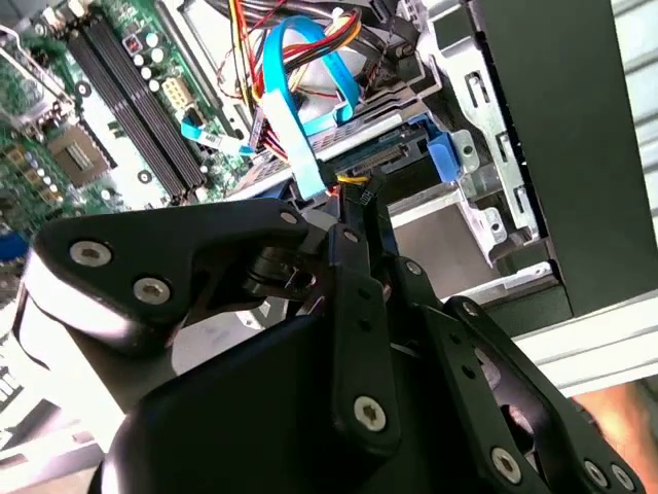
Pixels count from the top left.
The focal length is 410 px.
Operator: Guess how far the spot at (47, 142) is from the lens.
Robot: About 31.4 cm from the camera.
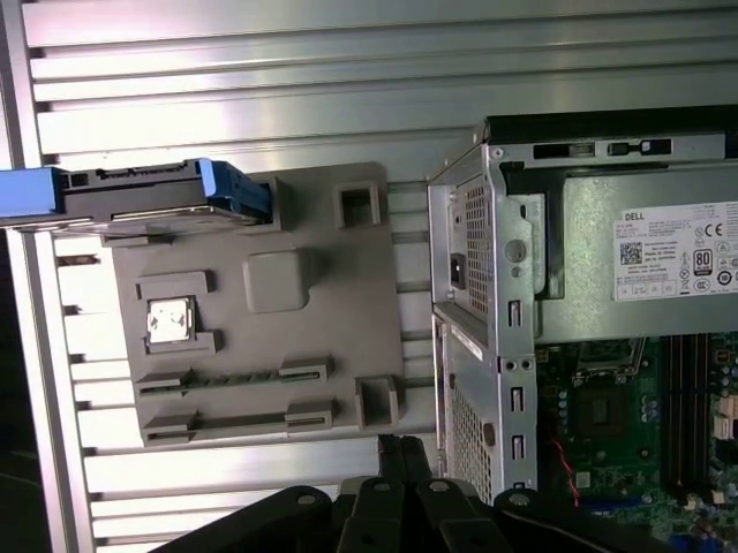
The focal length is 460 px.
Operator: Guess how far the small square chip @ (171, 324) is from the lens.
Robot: About 34.9 cm from the camera.
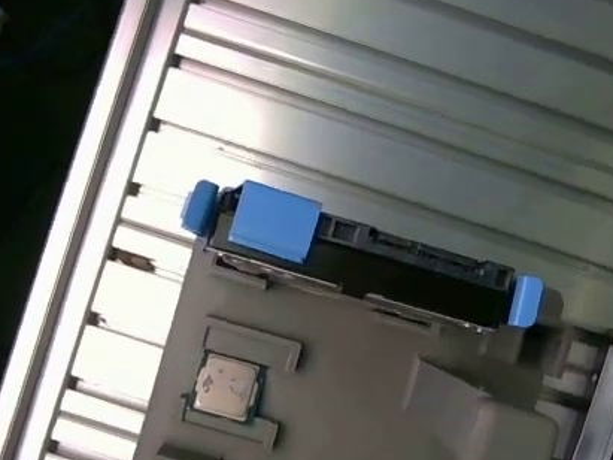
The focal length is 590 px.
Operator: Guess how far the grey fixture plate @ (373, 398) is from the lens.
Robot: About 33.5 cm from the camera.
